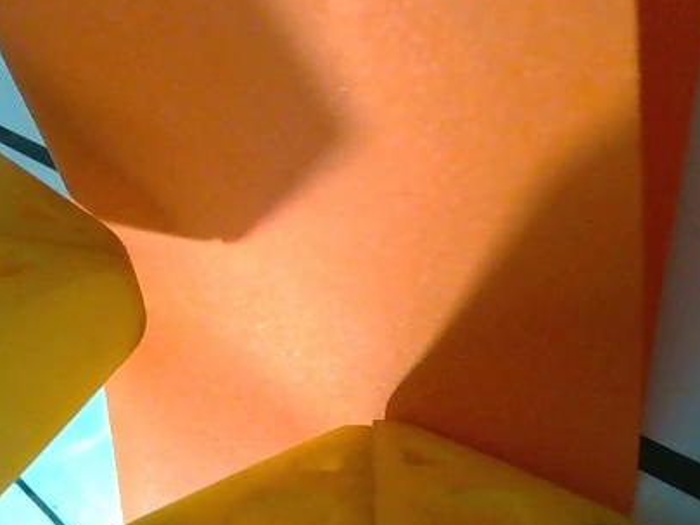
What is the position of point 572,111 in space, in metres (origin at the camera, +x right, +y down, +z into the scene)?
(0.021, -0.014, 0.063)

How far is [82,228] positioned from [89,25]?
0.04 m

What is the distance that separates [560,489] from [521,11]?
0.05 m

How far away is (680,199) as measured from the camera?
0.06 meters

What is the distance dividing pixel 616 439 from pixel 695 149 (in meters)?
0.03

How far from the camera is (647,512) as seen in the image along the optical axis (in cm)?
7.4

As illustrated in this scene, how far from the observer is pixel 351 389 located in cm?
9.3

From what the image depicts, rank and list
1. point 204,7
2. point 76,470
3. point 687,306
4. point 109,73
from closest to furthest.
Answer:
point 687,306
point 204,7
point 109,73
point 76,470

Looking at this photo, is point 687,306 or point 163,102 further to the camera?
point 163,102

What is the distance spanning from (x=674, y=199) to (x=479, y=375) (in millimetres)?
29

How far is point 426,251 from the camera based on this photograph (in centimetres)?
7.8

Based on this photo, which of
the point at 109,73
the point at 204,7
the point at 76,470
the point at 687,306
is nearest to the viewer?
the point at 687,306

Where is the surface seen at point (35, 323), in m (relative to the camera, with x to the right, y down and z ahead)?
(-0.038, 0.007, 0.083)

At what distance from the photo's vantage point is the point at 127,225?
0.12 m

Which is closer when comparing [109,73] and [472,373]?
[472,373]

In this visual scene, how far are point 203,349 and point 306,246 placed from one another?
1.30 inches

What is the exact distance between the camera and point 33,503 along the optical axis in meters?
0.19

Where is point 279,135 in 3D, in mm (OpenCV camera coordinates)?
(-9, -16, 86)

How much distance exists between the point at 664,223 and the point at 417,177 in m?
0.03

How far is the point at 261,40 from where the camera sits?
0.08 meters

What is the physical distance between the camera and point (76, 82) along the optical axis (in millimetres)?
116

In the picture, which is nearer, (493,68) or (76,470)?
(493,68)

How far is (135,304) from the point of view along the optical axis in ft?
0.31
